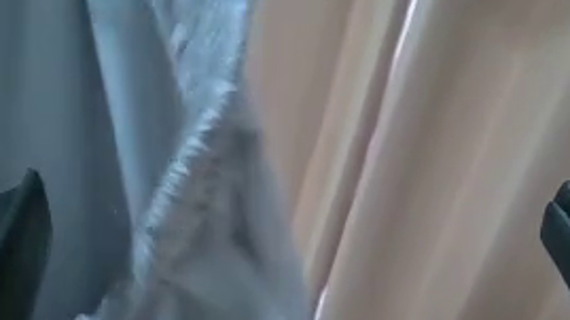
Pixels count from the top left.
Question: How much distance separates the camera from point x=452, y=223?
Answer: The depth is 0.80 metres.

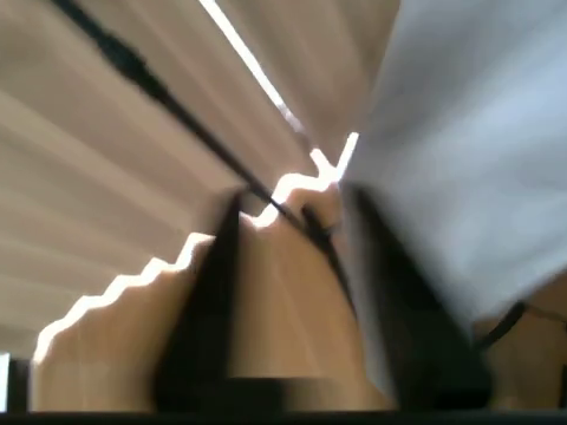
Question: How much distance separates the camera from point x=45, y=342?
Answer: The depth is 1.41 metres.

